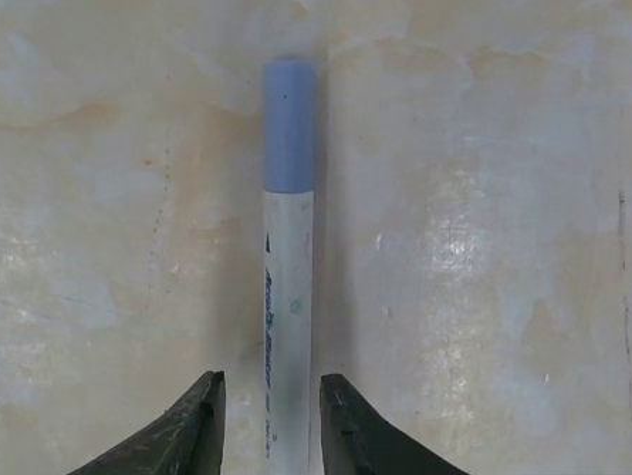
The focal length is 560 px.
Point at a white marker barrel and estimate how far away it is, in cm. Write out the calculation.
Location: (290, 80)
Edges: (264, 285), (311, 285)
Size in the image = 311 − 264 = 47 px
Real size ≈ 1.2 cm
Distance from the camera = focal length × real size ÷ size in the image = 560 × 1.2 ÷ 47 = 14.3 cm
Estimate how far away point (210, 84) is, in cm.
13.9
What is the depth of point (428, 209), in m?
0.145
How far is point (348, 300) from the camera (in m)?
0.154
